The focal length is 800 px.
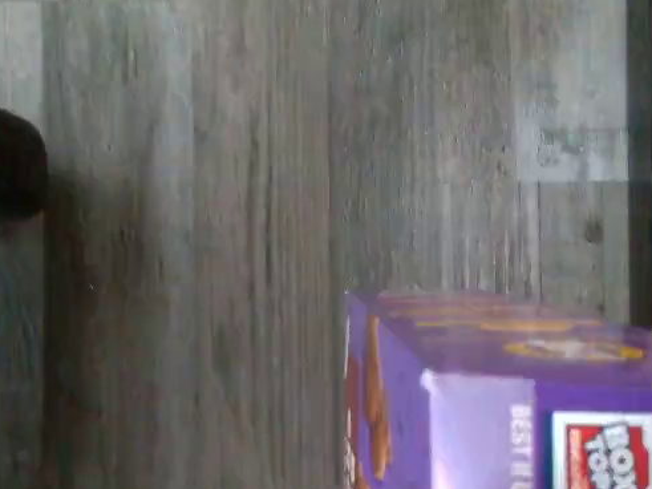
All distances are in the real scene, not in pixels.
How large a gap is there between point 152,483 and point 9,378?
13.1 centimetres

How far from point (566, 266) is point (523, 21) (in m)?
0.188

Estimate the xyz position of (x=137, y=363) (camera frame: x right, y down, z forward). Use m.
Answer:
(-0.141, 0.089, 0.593)

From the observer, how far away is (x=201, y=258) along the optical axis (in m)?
0.602

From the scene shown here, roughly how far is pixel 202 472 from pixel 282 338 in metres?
0.115

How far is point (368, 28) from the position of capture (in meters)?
0.620

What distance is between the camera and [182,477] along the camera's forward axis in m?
0.585

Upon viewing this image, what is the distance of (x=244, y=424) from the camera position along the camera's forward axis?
0.589 metres

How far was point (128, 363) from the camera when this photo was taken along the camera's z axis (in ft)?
1.946

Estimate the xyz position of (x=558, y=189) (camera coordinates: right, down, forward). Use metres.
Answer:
(0.175, -0.041, 0.609)

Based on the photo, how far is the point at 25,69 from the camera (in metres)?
0.614

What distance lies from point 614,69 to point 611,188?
0.294ft

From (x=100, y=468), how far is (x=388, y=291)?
25.1cm

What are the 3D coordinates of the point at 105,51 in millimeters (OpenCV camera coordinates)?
(-167, -146, 617)

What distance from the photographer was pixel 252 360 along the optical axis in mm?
594

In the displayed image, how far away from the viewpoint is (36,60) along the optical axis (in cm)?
61.5

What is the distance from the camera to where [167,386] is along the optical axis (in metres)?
0.592

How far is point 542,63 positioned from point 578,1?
54mm
